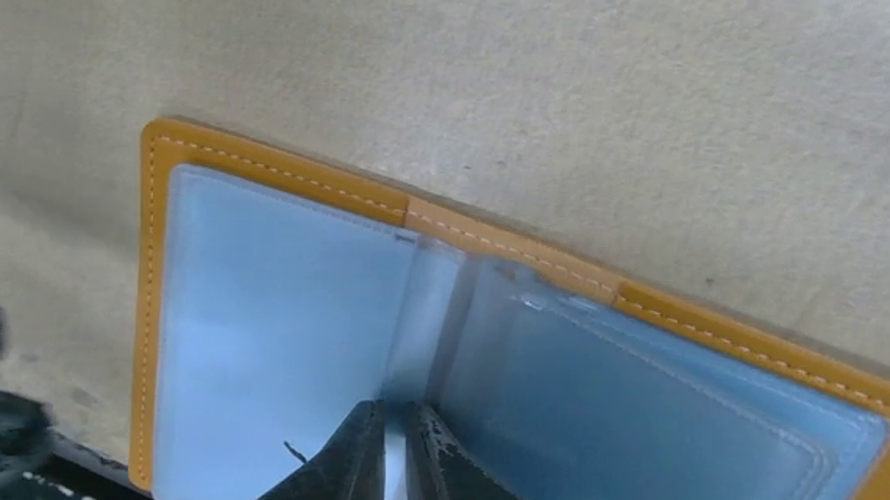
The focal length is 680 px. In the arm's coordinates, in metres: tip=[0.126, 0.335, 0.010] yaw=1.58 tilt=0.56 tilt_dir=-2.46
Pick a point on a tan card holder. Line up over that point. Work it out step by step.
Tan card holder: at (259, 155)
Where the gripper would land: (404, 411)
Gap right in the image: about -0.029 m
Gap up in the image: about 0.056 m
Image right, in the arm's axes = (cos(yaw), sin(yaw)) = (cos(1.58), sin(1.58)) = (-0.009, 1.000)
Image up, in the arm's axes = (-sin(yaw), cos(yaw)) = (-1.000, -0.009)
Move = gap right * image right + gap up * image up = -0.029 * (-0.009, 1.000) + 0.056 * (-1.000, -0.009) = (-0.056, -0.030) m
Goal = tip + move = (0.126, 0.335) + (-0.056, -0.030) = (0.070, 0.305) m
Distance to move = sqrt((-0.056)^2 + (-0.030)^2) = 0.064 m
Lined up before moving (within 0.02 m)? 0.064 >= 0.02, so no
